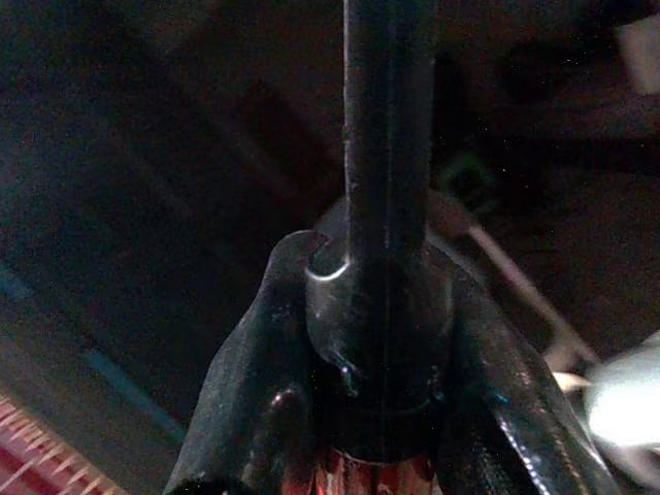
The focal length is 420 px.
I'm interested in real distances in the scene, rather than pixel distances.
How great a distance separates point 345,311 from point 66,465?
58.7 cm

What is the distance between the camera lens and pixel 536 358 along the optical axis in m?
0.062

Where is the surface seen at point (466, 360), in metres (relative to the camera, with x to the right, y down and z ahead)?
(0.020, 0.017, 0.061)

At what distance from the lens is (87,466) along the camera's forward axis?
1.649 feet

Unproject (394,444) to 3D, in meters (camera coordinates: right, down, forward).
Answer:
(0.010, 0.031, 0.066)

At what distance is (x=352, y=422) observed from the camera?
0.065 m

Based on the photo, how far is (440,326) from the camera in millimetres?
62

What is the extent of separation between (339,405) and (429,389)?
0.014 meters

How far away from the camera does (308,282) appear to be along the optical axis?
2.53 inches

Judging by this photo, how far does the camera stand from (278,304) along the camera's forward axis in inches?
2.62

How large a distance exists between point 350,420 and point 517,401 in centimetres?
2.5

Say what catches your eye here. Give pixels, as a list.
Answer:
- dark pole [385, 156]

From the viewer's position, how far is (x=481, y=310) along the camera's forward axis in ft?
0.222

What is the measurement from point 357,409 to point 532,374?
1.02 inches

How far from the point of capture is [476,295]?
0.071 meters
